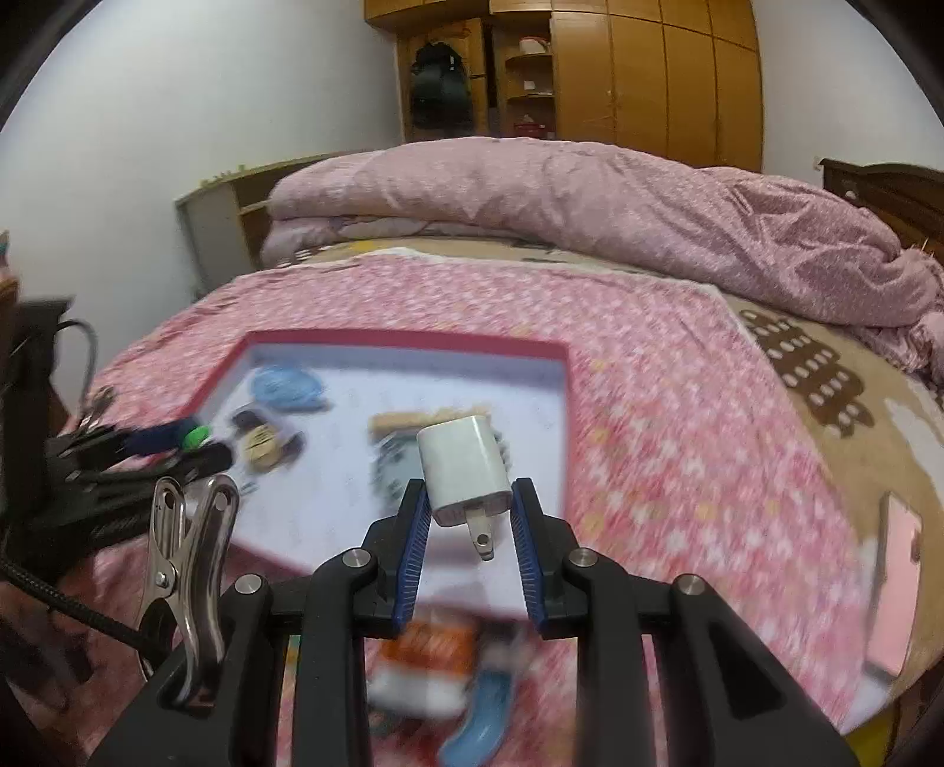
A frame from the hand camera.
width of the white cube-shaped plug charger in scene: 1.0 inches
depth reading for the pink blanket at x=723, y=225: 17.2 inches
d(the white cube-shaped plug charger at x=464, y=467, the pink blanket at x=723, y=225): 23.7 inches
